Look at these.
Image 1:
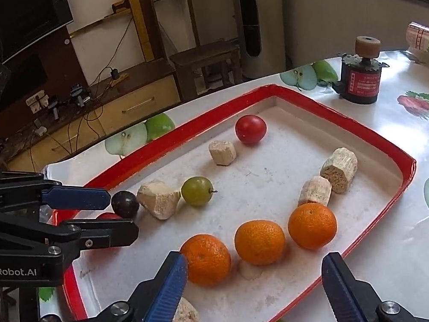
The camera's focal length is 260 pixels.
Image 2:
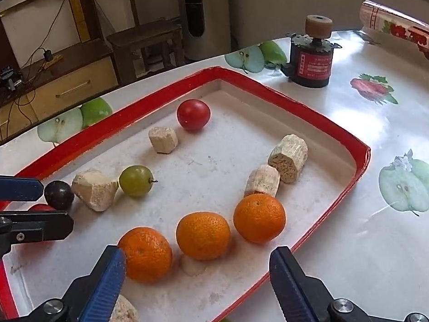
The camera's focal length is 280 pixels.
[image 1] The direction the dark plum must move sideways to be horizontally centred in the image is right.
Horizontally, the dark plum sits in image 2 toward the left.
